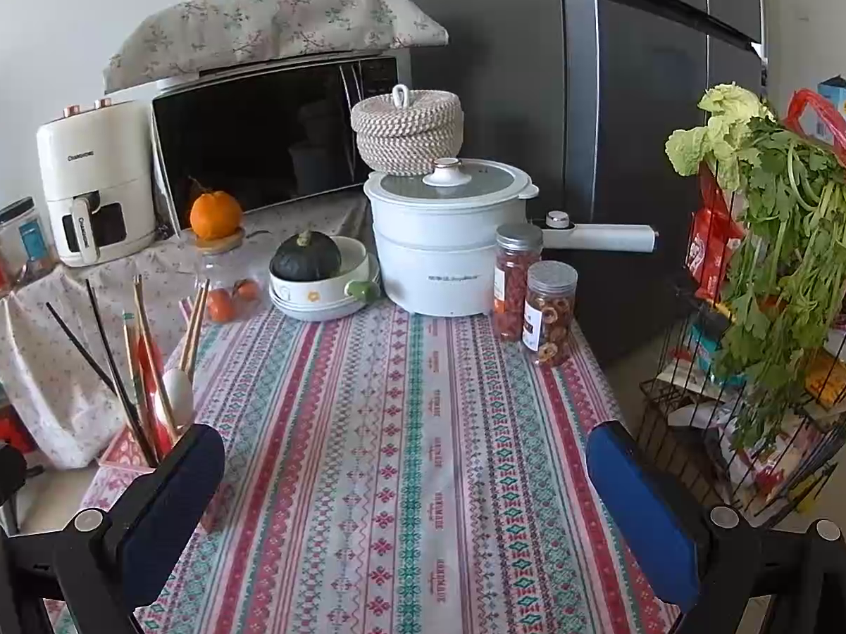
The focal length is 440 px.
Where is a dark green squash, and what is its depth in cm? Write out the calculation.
Pixel: (305, 256)
Edges: (273, 256), (341, 256)
Span in the image = 341 - 273 = 68 px
Real span: about 10.0 cm
Depth = focal length * real span / span in the image = 440 * 10.0 / 68 = 64.7 cm
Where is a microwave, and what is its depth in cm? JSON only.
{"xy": [265, 136], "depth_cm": 67.8}
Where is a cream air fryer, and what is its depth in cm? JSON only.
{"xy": [94, 155], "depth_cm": 58.1}
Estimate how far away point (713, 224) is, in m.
0.40
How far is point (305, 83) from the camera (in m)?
0.66
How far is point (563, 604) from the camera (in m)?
0.26
